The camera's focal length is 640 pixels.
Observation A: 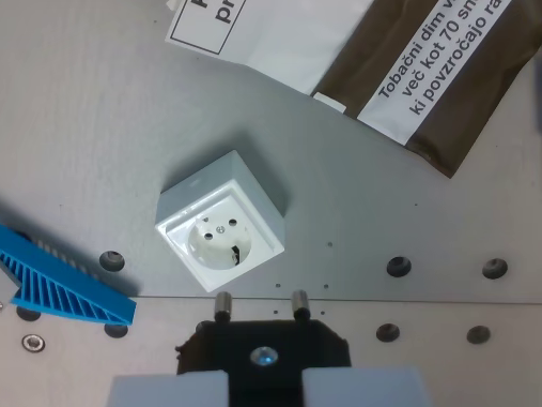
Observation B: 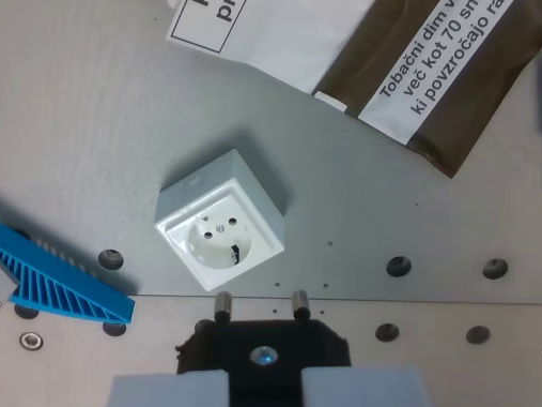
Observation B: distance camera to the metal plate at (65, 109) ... 16.2 inches.
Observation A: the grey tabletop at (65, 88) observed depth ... 16.0 inches.
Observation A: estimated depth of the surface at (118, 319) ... 17.9 inches.
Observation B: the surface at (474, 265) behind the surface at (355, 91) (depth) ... 2.7 inches.
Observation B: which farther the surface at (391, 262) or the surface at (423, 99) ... The surface at (391, 262).
